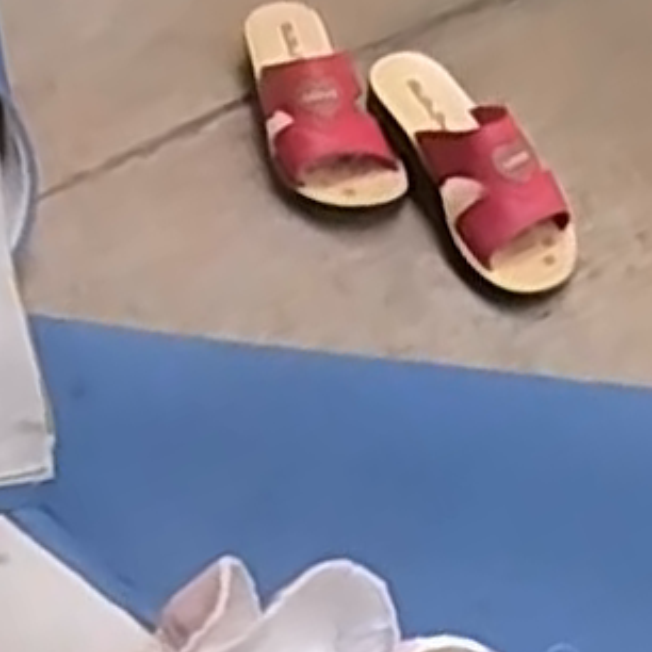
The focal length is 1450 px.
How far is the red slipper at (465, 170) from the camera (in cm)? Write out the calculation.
Edges: (414, 50), (546, 293)
Physical size across the line of sight ~ 19.9 cm
Size in the image = sqrt((546 - 414)**2 + (293 - 50)**2) = 277 px
Distance = focal length * physical size / size in the image = 1450 * 19.9 / 277 = 104.2 cm
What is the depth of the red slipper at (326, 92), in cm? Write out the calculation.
Edges: (259, 5), (359, 209)
Physical size across the line of sight ~ 17.1 cm
Size in the image = sqrt((359 - 259)**2 + (209 - 5)**2) = 227 px
Distance = focal length * physical size / size in the image = 1450 * 17.1 / 227 = 109.2 cm
